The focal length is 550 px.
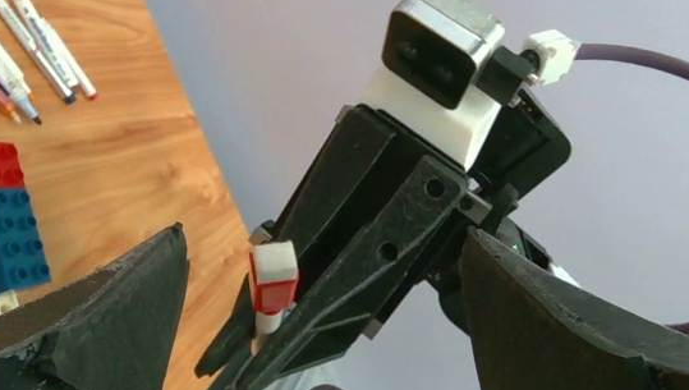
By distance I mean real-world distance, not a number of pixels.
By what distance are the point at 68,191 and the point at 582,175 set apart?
1.778 feet

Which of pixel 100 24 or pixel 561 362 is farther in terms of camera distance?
pixel 100 24

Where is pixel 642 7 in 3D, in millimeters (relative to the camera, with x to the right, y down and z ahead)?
(323, -205, 597)

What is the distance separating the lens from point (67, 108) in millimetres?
479

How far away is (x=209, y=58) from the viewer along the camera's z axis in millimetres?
715

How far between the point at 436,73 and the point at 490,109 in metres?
0.03

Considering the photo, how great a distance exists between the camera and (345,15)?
0.67 m

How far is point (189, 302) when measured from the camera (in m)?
0.55

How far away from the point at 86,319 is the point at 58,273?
0.37 metres

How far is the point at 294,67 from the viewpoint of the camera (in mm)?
695

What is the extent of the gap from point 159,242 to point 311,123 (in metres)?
0.59

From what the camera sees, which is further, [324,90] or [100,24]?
[324,90]

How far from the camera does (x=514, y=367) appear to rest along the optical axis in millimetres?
109

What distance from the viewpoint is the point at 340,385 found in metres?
0.80

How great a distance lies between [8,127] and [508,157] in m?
0.36

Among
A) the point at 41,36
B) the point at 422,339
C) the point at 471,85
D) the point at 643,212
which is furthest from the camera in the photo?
the point at 422,339

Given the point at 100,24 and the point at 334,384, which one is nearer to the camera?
the point at 100,24

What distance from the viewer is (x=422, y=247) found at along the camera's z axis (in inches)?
9.27

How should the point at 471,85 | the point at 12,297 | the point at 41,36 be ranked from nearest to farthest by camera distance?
the point at 471,85
the point at 12,297
the point at 41,36

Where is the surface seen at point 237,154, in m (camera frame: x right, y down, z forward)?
(-0.144, -0.055, 0.736)

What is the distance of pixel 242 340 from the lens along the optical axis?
0.20m

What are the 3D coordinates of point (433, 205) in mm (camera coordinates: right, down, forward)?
(36, 4, 226)

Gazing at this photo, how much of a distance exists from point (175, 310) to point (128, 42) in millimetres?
542
